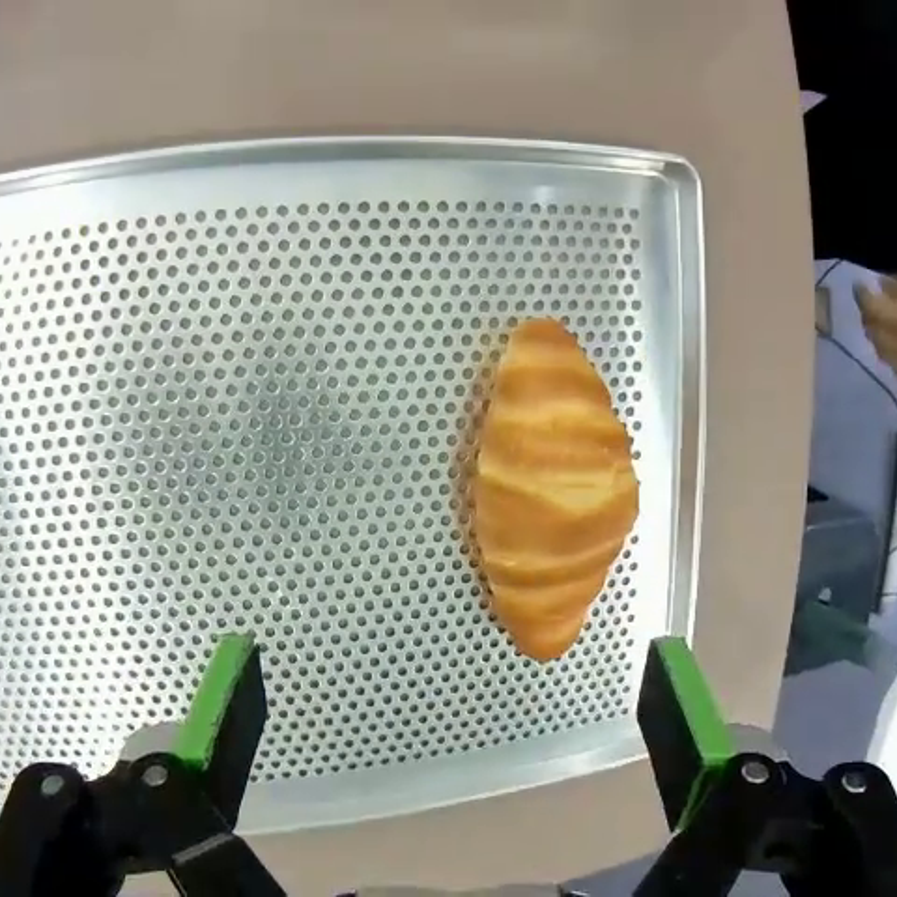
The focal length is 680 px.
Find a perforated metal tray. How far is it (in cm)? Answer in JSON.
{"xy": [133, 466], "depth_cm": 25.4}
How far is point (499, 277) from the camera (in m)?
0.277
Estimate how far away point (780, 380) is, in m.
0.324
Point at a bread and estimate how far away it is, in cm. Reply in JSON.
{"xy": [554, 484], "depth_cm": 25.0}
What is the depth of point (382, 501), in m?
0.283
